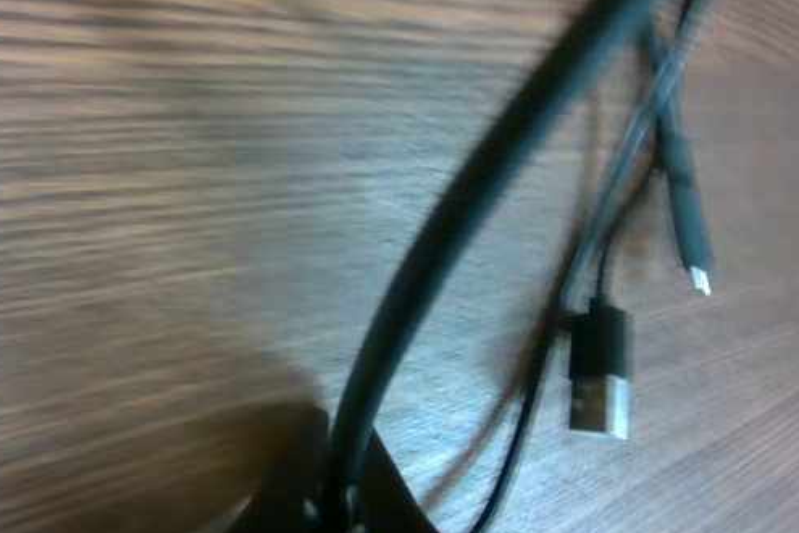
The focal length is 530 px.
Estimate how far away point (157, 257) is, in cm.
8.3
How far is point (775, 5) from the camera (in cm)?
17.3
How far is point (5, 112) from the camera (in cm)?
7.1
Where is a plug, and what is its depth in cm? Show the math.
Pixel: (599, 357)
Endpoints: (598, 433), (601, 297)
Size in the image = √((601 − 598)² + (433 − 297)²) = 136 px
Actual size ≈ 3.4 cm
Depth = focal length × actual size ÷ size in the image = 530 × 3.4 ÷ 136 = 13.2 cm
